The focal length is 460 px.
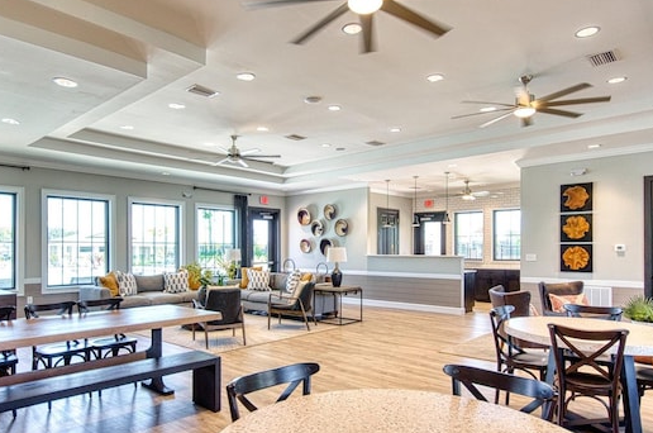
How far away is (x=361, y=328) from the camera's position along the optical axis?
7580mm

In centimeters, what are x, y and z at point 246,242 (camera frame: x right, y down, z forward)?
(-198, 63, 1131)

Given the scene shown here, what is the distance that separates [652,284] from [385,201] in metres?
6.06

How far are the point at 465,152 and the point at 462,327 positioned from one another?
2.86 meters

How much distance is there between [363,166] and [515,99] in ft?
13.4

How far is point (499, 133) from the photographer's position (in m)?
6.87

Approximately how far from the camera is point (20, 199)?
7.61 m

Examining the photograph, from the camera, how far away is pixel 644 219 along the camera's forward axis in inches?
267

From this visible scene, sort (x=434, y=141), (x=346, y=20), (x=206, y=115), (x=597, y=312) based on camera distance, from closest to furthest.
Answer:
(x=346, y=20) < (x=597, y=312) < (x=206, y=115) < (x=434, y=141)

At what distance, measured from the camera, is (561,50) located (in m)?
4.22

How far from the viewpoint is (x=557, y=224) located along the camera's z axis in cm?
766

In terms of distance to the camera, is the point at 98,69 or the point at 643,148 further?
the point at 643,148

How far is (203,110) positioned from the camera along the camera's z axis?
5.90m

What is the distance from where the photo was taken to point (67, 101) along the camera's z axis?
4530 millimetres

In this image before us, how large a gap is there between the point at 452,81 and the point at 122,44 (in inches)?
128

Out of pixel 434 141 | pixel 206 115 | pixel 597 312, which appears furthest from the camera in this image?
pixel 434 141

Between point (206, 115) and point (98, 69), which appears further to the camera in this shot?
point (206, 115)

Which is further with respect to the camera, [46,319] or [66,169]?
[66,169]

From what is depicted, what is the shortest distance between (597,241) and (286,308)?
4894 mm

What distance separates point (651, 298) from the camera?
6.67m

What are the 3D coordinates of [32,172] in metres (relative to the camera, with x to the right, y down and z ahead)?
(-5.07, -0.75, 7.78)

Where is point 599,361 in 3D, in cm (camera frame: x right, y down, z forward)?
(197, 105, 347)

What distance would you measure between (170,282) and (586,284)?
7.07 m
